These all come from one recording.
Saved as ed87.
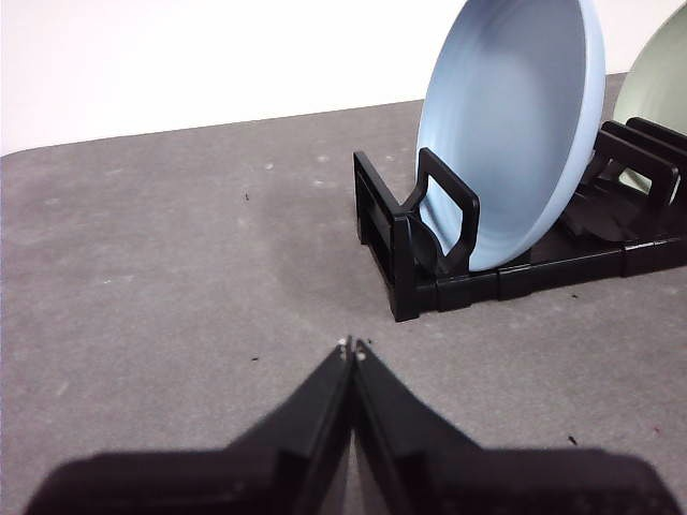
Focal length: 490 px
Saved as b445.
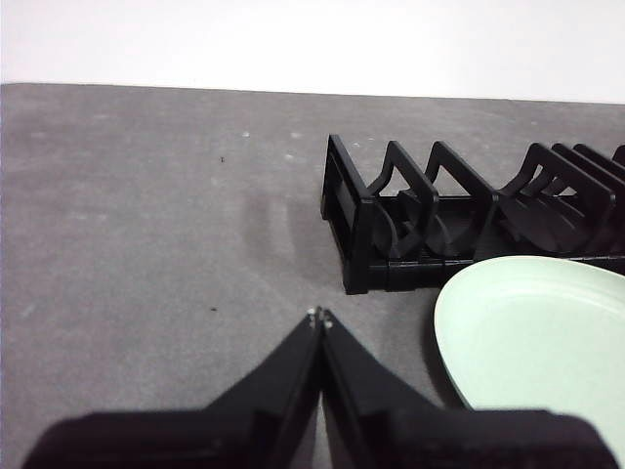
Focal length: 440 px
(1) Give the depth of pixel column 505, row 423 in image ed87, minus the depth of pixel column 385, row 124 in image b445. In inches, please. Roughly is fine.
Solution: -15 inches
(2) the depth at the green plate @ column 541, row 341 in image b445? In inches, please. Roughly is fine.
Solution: 12 inches
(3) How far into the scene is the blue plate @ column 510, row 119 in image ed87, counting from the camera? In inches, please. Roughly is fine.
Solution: 13 inches
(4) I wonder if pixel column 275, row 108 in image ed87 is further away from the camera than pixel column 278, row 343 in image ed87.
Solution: yes
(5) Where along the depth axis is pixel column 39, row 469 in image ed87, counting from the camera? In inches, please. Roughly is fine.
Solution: 10 inches
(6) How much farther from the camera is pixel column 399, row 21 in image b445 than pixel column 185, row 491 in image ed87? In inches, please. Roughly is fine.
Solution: 27 inches
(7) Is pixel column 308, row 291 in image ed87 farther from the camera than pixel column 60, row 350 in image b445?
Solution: yes
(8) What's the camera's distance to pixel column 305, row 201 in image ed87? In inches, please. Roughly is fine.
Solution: 19 inches
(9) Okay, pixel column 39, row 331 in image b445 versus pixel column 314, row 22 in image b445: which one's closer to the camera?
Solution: pixel column 39, row 331 in image b445
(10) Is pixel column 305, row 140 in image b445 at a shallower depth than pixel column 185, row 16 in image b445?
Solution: yes
